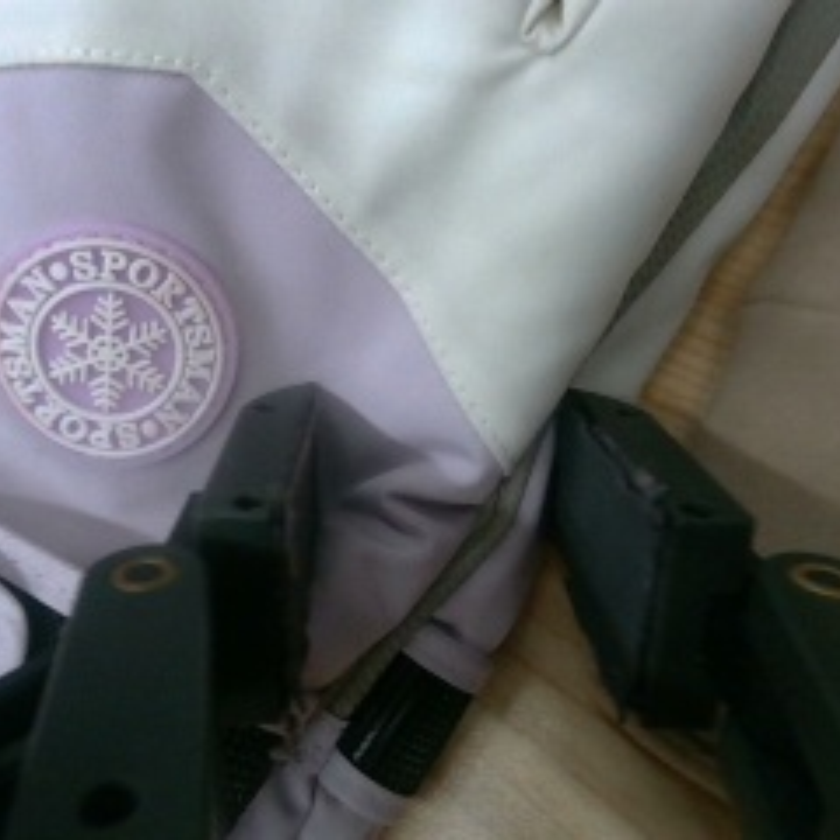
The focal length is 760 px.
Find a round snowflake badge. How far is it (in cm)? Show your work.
Position in the image: (110, 344)
Edges: (51, 242), (163, 448)
Apparent size = √((163 - 51)² + (448 - 242)²) = 234 px
Real size ≈ 2.9 cm
Distance = focal length · real size / apparent size = 760 · 2.9 / 234 = 9.4 cm
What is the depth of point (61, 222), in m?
0.094
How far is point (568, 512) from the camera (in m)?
0.090
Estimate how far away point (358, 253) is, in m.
0.094
